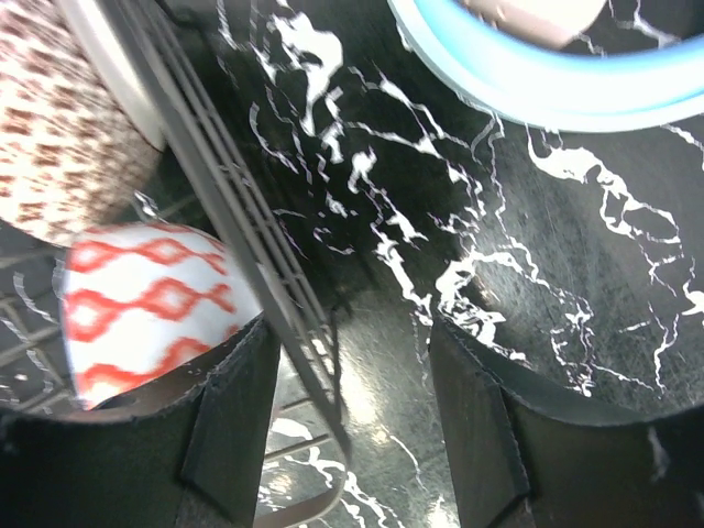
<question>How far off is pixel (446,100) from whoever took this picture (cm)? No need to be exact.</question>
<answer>21 cm</answer>
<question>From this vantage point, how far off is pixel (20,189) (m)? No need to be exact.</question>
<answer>0.15 m</answer>
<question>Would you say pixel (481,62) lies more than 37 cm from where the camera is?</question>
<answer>no</answer>
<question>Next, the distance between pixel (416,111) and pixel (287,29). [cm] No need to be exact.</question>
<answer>8 cm</answer>
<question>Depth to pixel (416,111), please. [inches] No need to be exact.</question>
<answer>9 in</answer>
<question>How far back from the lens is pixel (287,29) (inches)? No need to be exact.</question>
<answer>8 in</answer>
